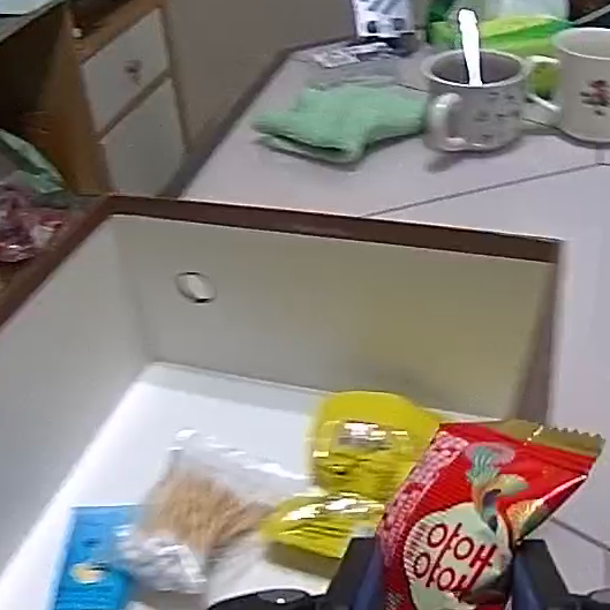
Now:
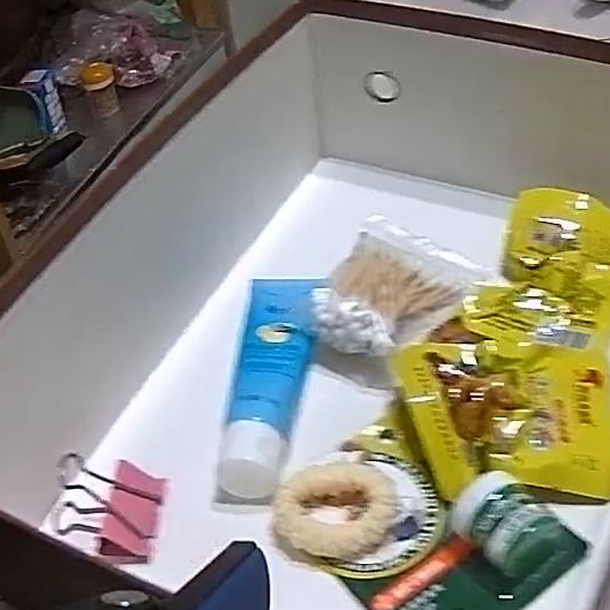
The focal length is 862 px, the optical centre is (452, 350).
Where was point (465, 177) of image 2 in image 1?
[294, 375]
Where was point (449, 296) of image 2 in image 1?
[263, 515]
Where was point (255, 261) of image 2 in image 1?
[78, 486]
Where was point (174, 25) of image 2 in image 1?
[56, 194]
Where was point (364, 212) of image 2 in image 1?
[179, 427]
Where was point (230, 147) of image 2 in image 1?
[31, 372]
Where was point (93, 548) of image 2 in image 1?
out of view
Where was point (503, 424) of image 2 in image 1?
out of view
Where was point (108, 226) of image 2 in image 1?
out of view
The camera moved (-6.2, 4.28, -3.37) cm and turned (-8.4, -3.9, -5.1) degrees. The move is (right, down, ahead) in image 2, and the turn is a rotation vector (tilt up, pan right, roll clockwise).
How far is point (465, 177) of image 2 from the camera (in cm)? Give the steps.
In image 1: (294, 375)
Lens distortion: small
Without the rotation = (294, 375) rotated by (8.4, 3.9, 5.1) degrees = (357, 237)
Shift in x = 357 - 465 = -108 px
Pixels from centre = 357 - 452 = -95 px
Depth = (focal length * move right - pixels from centre * move ahead) / shift = (862 * (-6.2) - (-95) * (-3.37)) / (-108) = (-5344.4 - 320.15) / (-108) = -5664.55 / (-108) = 52.4 cm
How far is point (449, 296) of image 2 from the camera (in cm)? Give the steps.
In image 1: (263, 515)
Lens distortion: small
Without the rotation = (263, 515) rotated by (8.4, 3.9, 5.1) degrees = (318, 371)
Shift in x = 318 - 449 = -131 px
Pixels from centre = 318 - 452 = -134 px
Depth = (focal length * move right - pixels from centre * move ahead) / shift = (862 * (-6.2) - (-134) * (-3.37)) / (-131) = (-5344.4 - 451.58) / (-131) = -5795.98 / (-131) = 44.2 cm
